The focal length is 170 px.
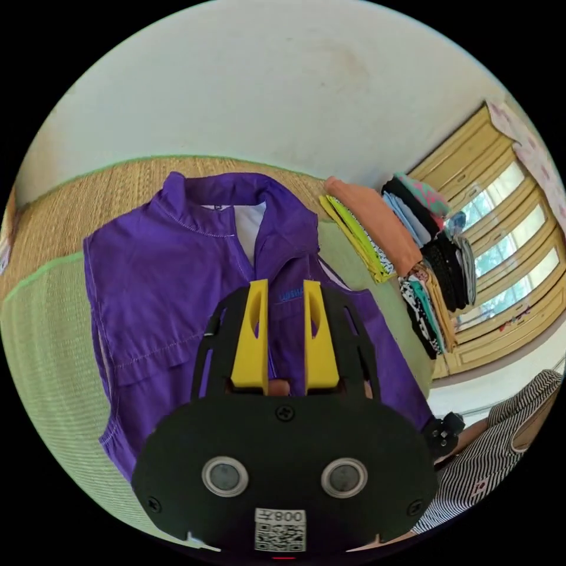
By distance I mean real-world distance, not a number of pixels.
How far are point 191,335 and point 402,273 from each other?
0.500m

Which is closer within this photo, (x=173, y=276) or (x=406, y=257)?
(x=173, y=276)

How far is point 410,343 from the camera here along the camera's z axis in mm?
416

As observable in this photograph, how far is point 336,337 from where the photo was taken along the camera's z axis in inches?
3.14

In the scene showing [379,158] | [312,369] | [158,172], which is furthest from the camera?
[379,158]

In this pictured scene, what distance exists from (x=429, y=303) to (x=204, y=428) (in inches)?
26.75

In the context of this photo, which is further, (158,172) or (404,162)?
(404,162)

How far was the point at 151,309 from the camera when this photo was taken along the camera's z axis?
15.4 centimetres

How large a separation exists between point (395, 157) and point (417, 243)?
0.514 metres

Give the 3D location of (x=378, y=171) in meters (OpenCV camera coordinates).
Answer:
(0.518, -0.656, 0.702)

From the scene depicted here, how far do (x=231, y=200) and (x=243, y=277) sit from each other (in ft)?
0.560

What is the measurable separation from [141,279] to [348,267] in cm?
41.4

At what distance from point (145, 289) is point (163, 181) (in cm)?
23.2

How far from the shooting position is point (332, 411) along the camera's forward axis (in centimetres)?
4.6

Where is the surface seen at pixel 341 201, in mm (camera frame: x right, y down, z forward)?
(176, -277, 467)

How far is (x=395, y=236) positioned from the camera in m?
0.405

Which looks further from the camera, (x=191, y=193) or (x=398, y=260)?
(x=398, y=260)

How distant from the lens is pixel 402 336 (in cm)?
40.4

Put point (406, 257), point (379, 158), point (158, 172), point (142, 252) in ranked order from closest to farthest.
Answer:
1. point (142, 252)
2. point (158, 172)
3. point (406, 257)
4. point (379, 158)

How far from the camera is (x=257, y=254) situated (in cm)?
24.4

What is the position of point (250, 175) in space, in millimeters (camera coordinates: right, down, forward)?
(-69, -222, 277)

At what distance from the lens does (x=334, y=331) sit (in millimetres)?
83

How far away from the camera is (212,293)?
0.640 feet
